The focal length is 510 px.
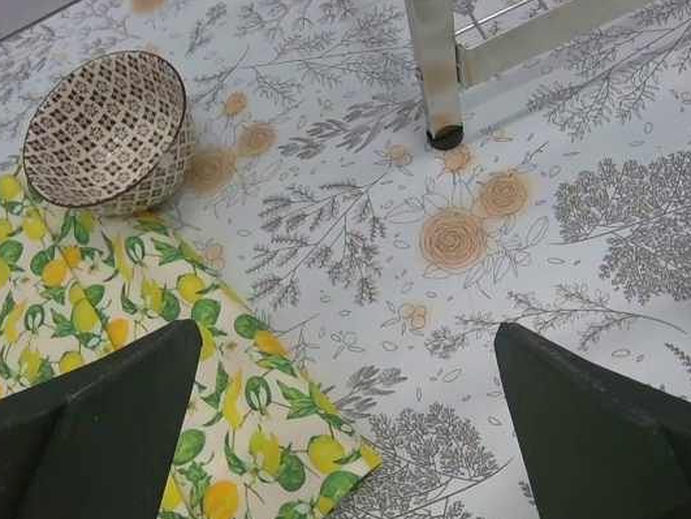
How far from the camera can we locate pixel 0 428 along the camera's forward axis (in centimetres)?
7.2

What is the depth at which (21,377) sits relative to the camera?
0.34m

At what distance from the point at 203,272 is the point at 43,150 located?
0.462 feet

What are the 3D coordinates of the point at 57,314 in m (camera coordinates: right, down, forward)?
(-0.199, 0.038, 0.351)

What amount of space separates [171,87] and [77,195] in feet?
0.31

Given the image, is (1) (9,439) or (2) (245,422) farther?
(2) (245,422)

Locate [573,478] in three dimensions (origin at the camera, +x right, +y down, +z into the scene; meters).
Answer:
(0.045, 0.043, 0.097)

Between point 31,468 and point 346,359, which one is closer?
point 31,468

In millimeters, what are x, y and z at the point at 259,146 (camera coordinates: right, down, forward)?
(-61, -81, 367)

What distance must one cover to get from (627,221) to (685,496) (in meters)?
0.25

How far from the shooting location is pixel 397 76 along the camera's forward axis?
1.173ft

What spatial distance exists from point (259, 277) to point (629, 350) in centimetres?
21.7

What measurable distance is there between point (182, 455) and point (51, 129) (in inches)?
9.31

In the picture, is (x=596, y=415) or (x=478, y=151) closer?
(x=596, y=415)

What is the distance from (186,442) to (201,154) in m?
0.20

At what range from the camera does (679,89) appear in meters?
0.30

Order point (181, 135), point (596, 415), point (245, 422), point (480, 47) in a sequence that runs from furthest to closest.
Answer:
1. point (181, 135)
2. point (245, 422)
3. point (480, 47)
4. point (596, 415)

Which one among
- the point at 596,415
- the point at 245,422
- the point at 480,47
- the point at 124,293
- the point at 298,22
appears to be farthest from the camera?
the point at 298,22

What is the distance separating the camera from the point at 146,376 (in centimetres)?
11.4

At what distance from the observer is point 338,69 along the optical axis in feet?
1.22

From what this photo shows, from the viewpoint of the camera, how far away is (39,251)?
37.2cm

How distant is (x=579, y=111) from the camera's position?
0.31m

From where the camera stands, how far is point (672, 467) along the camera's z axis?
0.07 meters
